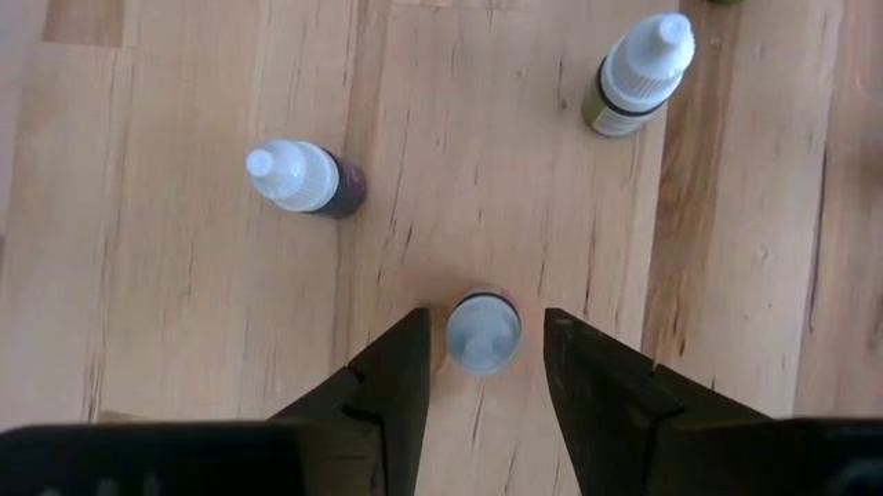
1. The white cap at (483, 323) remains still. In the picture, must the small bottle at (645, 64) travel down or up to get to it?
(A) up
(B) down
B
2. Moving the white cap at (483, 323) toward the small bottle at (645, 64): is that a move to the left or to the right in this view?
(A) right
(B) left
A
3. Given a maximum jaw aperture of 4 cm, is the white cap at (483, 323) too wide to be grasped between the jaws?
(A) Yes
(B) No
B
